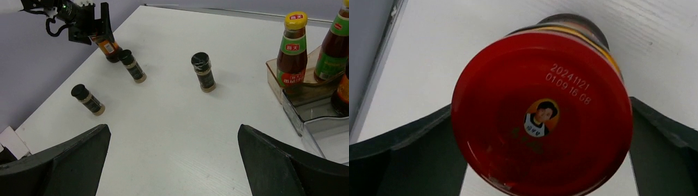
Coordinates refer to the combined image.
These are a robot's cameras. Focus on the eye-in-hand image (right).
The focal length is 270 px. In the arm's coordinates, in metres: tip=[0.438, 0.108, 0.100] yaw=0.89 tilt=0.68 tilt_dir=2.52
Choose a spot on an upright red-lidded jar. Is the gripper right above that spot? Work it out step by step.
Upright red-lidded jar: at (544, 108)
Going straight down, the gripper lands at: (550, 101)
Gap right in the picture ~ 0.002 m
Gap up in the picture ~ 0.012 m, after correcting for the viewing angle (in raw pixels, the point is below the landing spot)
Picture right, in the arm's axes = (cos(yaw), sin(yaw)) = (cos(0.89), sin(0.89)) = (0.629, 0.777)
Picture up, in the arm's axes = (-sin(yaw), cos(yaw)) = (-0.777, 0.629)
Move = gap right * picture right + gap up * picture up = 0.002 * (0.629, 0.777) + 0.012 * (-0.777, 0.629) = (-0.008, 0.009) m
Goal = tip + move = (0.438, 0.108) + (-0.008, 0.009) = (0.430, 0.117) m
Length of the move = sqrt((-0.008)**2 + 0.009**2) = 0.012 m
Lined up (within 0.02 m)? 0.012 < 0.02, so yes
